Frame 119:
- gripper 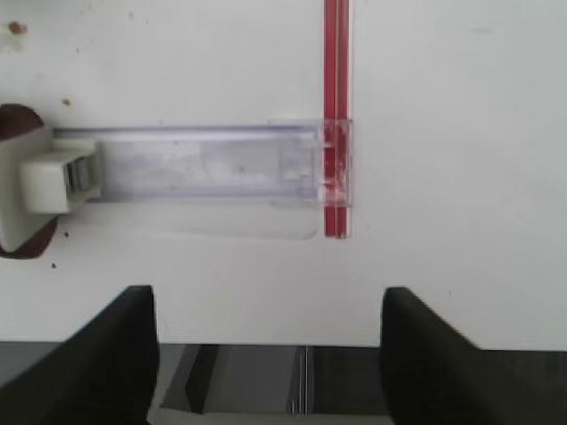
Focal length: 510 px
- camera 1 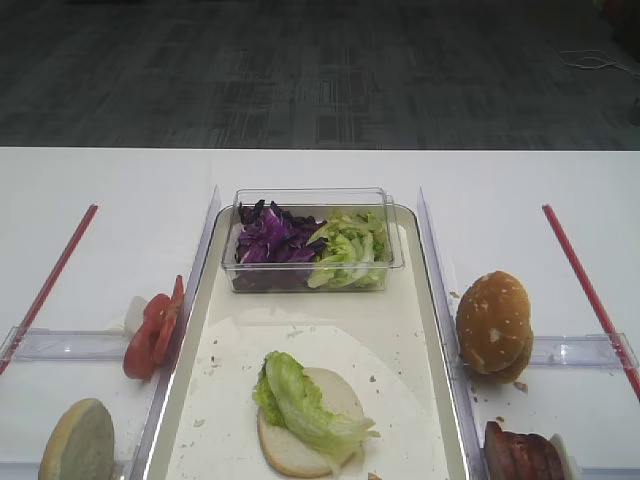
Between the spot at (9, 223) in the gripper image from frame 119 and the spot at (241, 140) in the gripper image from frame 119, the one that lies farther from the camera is the spot at (241, 140) in the gripper image from frame 119.
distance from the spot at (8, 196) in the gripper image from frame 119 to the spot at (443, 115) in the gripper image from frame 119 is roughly 17.6 cm
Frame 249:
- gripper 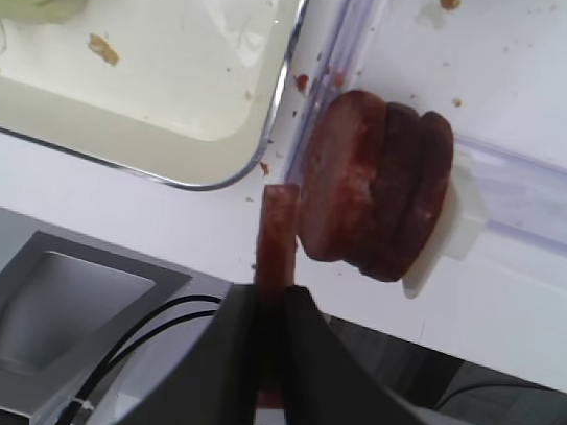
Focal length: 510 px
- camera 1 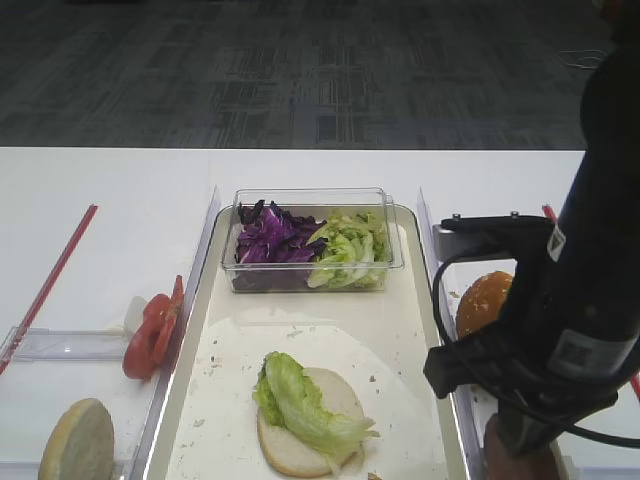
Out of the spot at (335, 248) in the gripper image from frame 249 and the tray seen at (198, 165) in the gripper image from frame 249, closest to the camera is the spot at (335, 248) in the gripper image from frame 249.
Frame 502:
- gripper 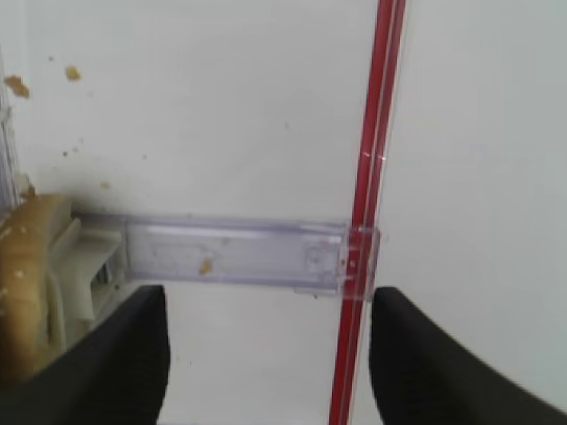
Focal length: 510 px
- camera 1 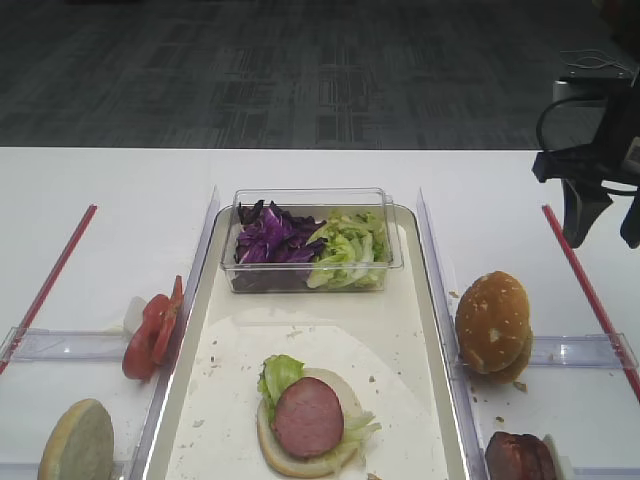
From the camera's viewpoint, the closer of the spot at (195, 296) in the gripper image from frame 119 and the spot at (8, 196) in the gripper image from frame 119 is the spot at (8, 196) in the gripper image from frame 119.
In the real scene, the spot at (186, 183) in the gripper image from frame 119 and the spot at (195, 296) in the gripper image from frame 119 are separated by 5.7 cm, point to point.
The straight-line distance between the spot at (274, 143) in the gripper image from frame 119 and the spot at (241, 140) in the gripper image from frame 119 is 1.5 cm.
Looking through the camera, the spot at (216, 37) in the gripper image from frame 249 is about 18.5 cm away.
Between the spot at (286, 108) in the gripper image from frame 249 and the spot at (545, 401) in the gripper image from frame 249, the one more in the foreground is the spot at (286, 108) in the gripper image from frame 249.
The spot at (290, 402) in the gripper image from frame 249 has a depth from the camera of 10.1 cm.
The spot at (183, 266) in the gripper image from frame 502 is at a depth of 24.6 cm.
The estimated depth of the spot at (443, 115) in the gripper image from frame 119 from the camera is 22.1 cm.
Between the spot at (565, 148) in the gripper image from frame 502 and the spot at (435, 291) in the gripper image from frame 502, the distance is 8.6 cm.
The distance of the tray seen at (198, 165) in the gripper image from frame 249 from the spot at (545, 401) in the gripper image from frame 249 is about 135.3 cm.
